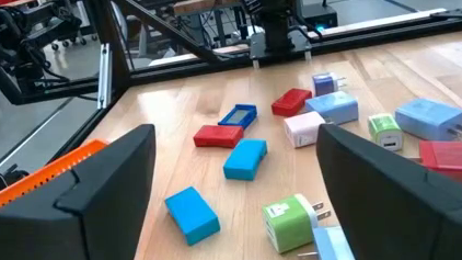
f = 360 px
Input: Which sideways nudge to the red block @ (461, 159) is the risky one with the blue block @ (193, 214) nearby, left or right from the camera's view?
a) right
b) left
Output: b
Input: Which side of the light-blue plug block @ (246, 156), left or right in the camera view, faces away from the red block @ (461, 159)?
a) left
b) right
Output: a
